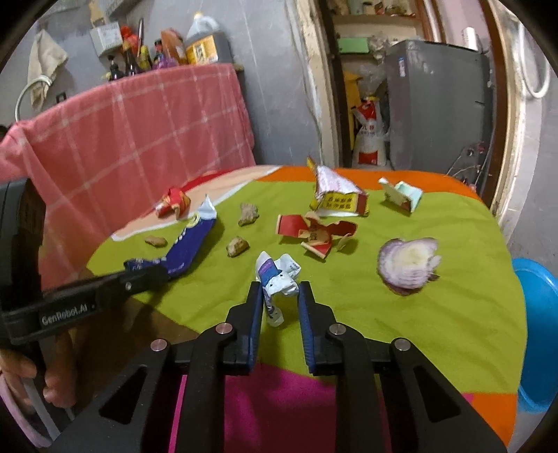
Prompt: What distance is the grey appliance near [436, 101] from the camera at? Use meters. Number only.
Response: 0.615

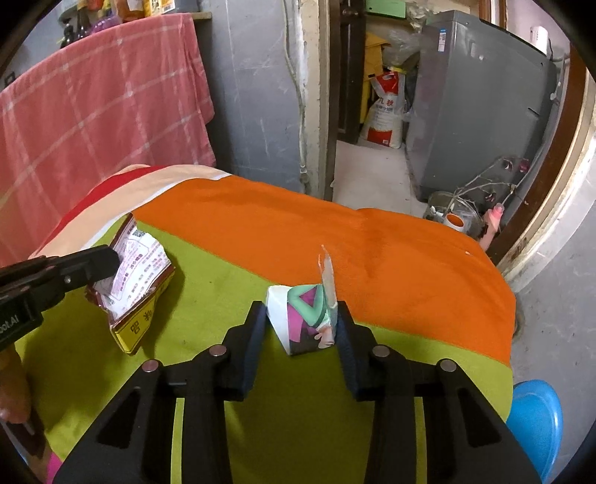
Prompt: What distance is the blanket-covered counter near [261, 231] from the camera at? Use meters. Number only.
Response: 0.154

